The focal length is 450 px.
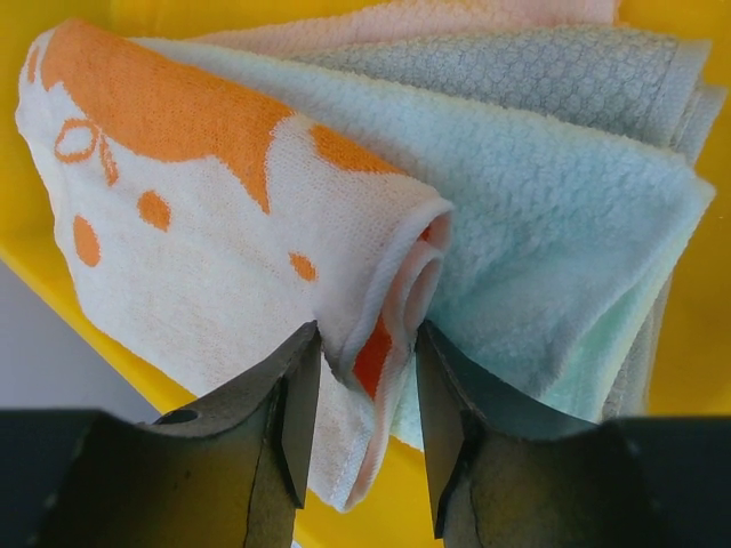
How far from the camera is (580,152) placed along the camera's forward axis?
10.0cm

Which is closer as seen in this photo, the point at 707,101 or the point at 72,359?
the point at 707,101

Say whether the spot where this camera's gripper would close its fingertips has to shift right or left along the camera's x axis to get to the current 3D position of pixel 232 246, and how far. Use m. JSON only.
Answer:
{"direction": "left", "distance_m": 0.047}

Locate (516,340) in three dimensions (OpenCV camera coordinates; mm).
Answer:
(38, 17, 116)

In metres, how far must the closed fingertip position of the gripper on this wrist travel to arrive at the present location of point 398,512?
0.095

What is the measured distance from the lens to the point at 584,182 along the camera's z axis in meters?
0.100

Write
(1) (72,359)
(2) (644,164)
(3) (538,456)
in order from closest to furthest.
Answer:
(3) (538,456) → (2) (644,164) → (1) (72,359)

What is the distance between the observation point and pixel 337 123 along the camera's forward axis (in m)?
0.131

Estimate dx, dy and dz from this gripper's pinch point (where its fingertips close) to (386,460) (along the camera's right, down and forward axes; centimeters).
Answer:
(0.8, 6.8, 5.9)

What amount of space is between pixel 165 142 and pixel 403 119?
87 millimetres

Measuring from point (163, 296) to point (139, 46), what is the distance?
9.7 cm

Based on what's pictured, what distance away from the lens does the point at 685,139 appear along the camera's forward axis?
10.4 cm

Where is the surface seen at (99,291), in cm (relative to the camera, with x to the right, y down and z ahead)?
(-12.8, 0.8, 20.9)

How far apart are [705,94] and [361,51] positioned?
0.094 m

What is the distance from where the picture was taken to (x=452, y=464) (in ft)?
0.266

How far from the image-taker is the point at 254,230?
0.144 metres

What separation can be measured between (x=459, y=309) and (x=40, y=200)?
267 mm

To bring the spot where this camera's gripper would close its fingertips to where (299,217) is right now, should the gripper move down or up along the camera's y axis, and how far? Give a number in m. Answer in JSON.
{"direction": "up", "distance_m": 0.035}

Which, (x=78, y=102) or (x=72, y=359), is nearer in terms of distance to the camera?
(x=78, y=102)

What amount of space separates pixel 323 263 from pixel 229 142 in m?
0.049

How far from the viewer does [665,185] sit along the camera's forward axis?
3.68 inches

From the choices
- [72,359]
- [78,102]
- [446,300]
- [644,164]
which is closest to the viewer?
[644,164]

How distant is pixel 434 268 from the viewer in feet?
0.390

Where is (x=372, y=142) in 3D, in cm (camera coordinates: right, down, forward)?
(0.0, -3.8, 12.7)

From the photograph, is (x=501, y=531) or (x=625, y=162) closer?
(x=501, y=531)

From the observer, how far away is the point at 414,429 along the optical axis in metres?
0.149

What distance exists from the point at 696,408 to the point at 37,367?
0.367m
